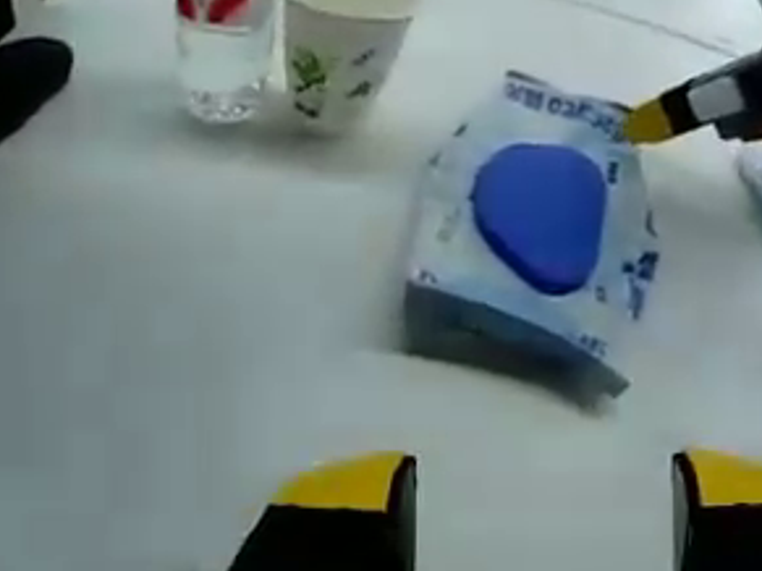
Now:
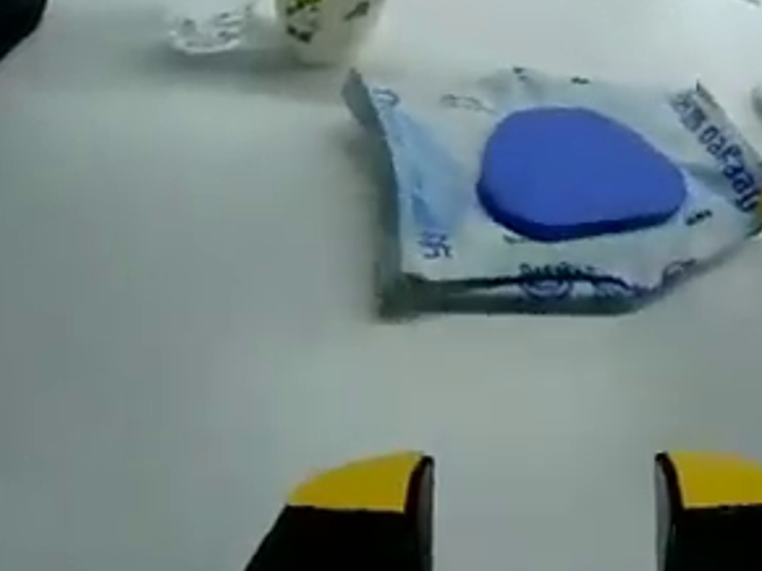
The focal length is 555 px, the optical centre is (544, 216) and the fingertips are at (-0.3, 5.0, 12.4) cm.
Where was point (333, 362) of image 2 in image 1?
[330, 388]
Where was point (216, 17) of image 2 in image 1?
[230, 90]
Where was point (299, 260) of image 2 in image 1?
[306, 304]
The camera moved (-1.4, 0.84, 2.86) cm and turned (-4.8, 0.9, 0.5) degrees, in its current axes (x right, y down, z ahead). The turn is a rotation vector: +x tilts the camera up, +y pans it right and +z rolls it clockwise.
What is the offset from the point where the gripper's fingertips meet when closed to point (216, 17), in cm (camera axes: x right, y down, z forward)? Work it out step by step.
Match in image 1: (230, 90)
Lens distortion: too large to triangulate
Estimated depth ~ 22.1 cm
Right of the camera ~ -15.9 cm
Down from the camera ~ -9.6 cm
From the fingertips = (right, down, depth) - fingertips = (-15.9, -9.6, 22.1) - (-0.3, 5.0, 12.4) = (-15.6, -14.6, 9.7) cm
Is that point where the fingertips would close? no
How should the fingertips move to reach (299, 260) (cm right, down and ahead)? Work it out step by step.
Match in image 1: (306, 304)
Lens distortion: too large to triangulate
Estimated depth ~ 18.6 cm
Right of the camera ~ -8.8 cm
Down from the camera ~ 1.6 cm
From the fingertips = (right, down, depth) - fingertips = (-8.8, 1.6, 18.6) - (-0.3, 5.0, 12.4) = (-8.5, -3.4, 6.2) cm
Is that point where the fingertips would close? no
